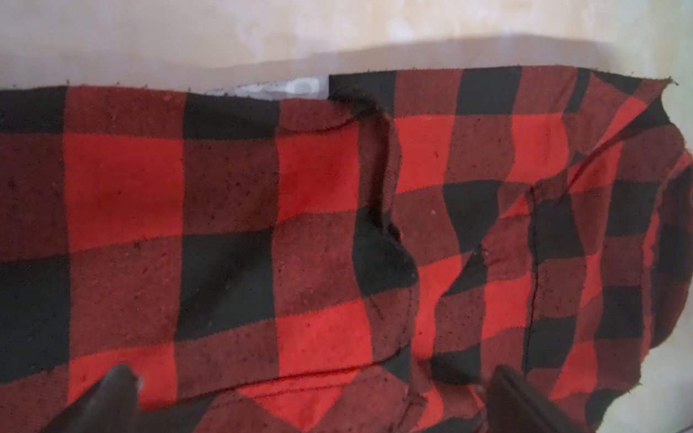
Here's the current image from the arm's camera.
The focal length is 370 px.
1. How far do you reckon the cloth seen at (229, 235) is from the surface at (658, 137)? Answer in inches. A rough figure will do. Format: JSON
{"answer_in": 11}
